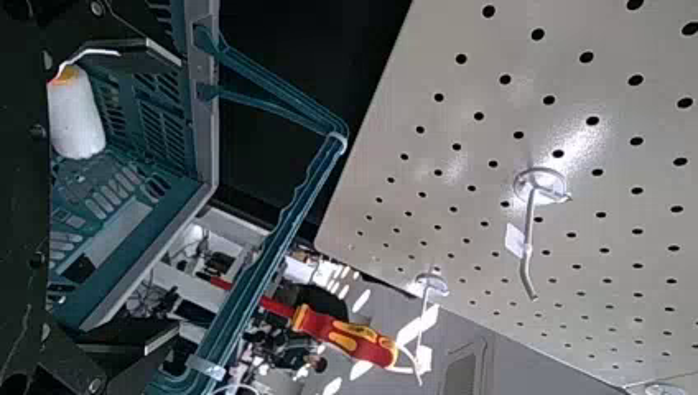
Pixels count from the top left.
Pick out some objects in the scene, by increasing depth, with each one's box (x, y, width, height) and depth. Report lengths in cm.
- white pegboard: [316, 0, 382, 387]; 22.5 cm
- white metal hook: [514, 168, 57, 133]; 25.2 cm

